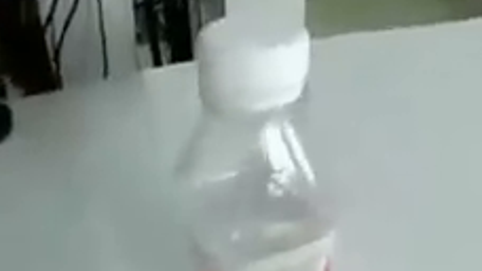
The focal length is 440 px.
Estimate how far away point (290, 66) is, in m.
0.119
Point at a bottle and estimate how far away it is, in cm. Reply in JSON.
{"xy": [258, 223], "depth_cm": 13.5}
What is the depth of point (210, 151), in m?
0.139
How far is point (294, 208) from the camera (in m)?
0.138
